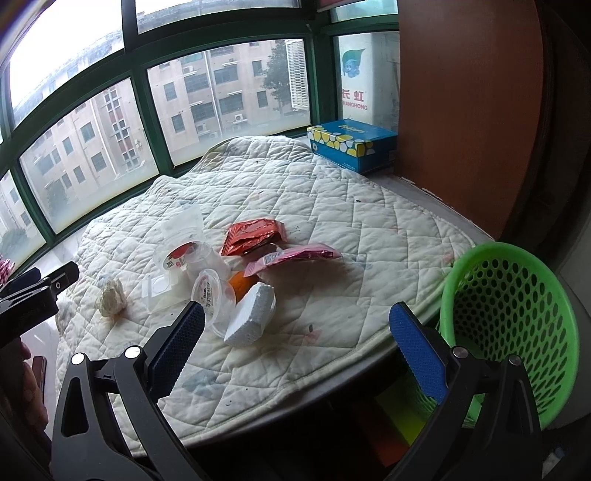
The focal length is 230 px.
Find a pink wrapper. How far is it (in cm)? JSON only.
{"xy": [313, 251], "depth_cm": 27.7}
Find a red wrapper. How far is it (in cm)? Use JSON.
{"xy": [247, 236], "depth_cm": 35.5}
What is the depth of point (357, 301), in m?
0.273
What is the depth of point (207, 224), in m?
0.440
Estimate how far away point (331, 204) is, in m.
0.434
